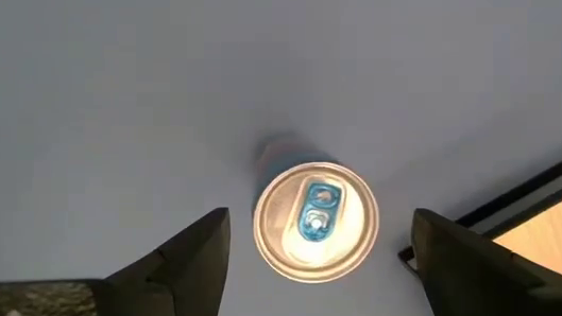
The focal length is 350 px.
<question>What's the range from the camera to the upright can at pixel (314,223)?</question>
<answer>Roughly 5.5 inches</answer>
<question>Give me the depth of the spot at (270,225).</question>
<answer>Roughly 5.4 inches</answer>
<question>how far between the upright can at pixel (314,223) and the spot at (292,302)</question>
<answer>Roughly 7.2 inches</answer>
